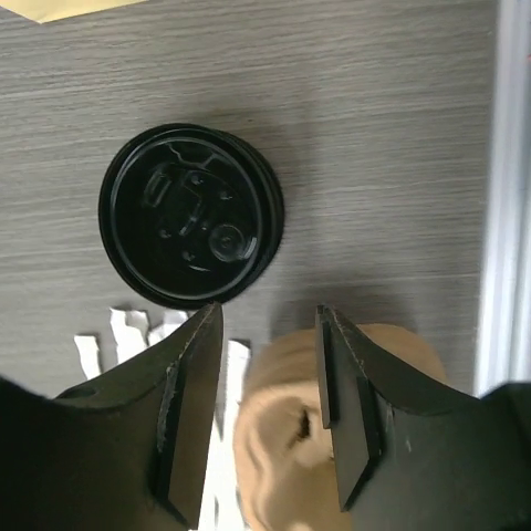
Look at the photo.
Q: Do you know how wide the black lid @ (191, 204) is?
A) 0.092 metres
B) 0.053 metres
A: A) 0.092 metres
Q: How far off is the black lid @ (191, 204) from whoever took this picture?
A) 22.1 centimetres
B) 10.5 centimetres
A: A) 22.1 centimetres
